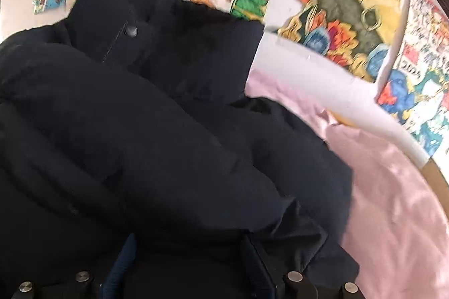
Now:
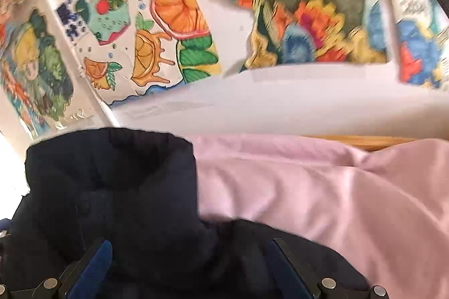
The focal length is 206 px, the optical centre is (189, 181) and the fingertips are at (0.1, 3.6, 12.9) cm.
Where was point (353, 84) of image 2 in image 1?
[341, 83]
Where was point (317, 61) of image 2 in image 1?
[326, 56]
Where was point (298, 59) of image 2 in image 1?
[314, 47]
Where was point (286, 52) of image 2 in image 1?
[309, 39]
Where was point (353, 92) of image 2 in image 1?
[339, 86]
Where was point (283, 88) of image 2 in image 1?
[292, 57]
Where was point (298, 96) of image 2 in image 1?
[301, 68]
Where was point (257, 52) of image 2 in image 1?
[290, 28]
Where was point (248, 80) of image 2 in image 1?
[272, 40]
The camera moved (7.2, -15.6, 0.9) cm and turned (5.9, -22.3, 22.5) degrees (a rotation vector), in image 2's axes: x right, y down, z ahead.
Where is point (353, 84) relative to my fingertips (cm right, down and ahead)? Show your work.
In image 1: (341, 83)
Lens distortion: too large to triangulate
Depth by eye ≈ 17.8 cm
Right of the camera ≈ 21.0 cm
Down from the camera ≈ -12.4 cm
Offset = (right, down, depth) - fingertips = (21.0, -12.4, 17.8) - (0.1, 3.6, 12.9) = (20.9, -16.0, 4.9) cm
Between the fingers? no
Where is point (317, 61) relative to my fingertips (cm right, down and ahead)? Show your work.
In image 1: (326, 56)
Lens distortion: too large to triangulate
Depth by eye ≈ 18.5 cm
Right of the camera ≈ 15.9 cm
Down from the camera ≈ -14.9 cm
Offset = (right, down, depth) - fingertips = (15.9, -14.9, 18.5) - (0.1, 3.6, 12.9) = (15.8, -18.5, 5.6) cm
Between the fingers? no
